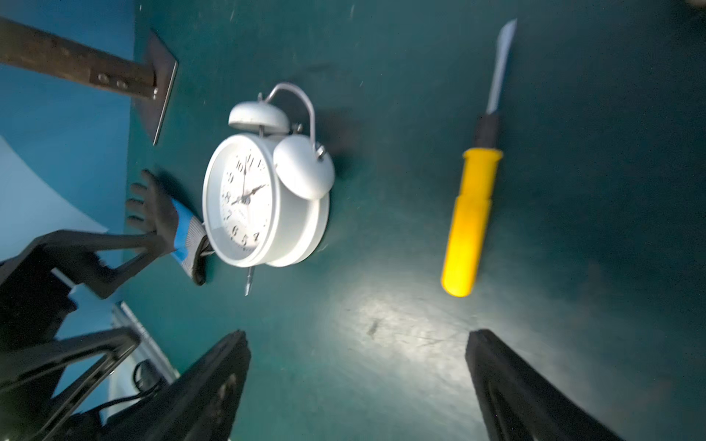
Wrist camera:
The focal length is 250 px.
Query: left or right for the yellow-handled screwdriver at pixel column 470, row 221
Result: right
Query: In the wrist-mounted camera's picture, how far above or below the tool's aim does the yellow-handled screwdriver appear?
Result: up by 1.7 cm
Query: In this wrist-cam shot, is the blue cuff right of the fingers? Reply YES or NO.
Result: NO
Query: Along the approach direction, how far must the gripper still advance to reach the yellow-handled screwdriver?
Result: around 6.5 cm
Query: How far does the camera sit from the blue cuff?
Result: around 34.2 cm
